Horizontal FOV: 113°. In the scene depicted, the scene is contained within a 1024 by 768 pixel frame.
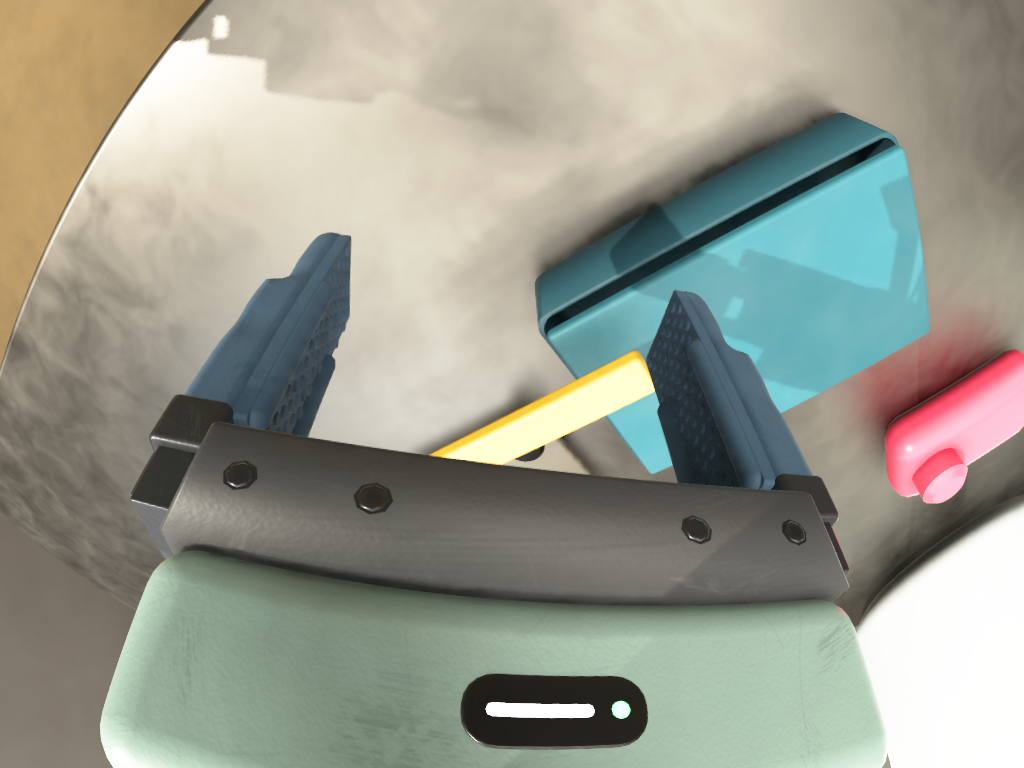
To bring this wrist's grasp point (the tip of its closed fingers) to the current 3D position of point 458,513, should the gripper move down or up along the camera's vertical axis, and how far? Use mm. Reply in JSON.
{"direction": "down", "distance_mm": 41}

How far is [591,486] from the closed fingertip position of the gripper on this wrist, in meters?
0.09

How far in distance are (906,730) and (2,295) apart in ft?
8.01

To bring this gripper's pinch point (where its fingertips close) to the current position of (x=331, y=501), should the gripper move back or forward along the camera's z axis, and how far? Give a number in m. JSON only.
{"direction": "back", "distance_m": 0.092}

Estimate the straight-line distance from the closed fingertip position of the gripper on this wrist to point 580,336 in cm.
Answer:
10.8

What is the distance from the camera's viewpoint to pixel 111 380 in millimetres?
349

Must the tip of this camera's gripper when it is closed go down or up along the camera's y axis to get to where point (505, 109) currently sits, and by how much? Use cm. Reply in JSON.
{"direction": "up", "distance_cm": 11.5}

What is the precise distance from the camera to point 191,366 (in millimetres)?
341

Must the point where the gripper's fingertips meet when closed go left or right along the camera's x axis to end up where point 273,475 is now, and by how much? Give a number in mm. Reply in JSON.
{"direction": "left", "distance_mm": 29}

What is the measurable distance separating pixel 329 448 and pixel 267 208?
10.24 inches

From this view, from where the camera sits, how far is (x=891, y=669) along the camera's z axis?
0.50 metres

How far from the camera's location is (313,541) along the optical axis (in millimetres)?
54

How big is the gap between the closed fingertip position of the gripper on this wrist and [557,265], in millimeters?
147

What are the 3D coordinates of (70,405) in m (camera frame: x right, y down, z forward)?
(-0.421, 0.021, 0.367)

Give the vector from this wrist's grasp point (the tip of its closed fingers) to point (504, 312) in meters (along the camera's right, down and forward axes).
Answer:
(-0.004, -0.019, 0.166)

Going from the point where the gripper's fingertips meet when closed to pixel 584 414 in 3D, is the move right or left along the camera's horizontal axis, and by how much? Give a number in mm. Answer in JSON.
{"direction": "right", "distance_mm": 34}

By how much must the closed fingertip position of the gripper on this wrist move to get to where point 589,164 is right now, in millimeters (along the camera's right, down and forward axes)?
(42, -93, 106)

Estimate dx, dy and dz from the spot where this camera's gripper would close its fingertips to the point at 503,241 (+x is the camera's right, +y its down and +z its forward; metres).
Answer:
(-0.004, -0.056, 0.136)

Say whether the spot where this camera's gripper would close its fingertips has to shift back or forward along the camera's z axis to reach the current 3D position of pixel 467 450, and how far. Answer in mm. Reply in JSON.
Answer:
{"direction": "forward", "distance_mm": 100}

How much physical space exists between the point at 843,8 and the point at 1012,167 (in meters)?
0.20
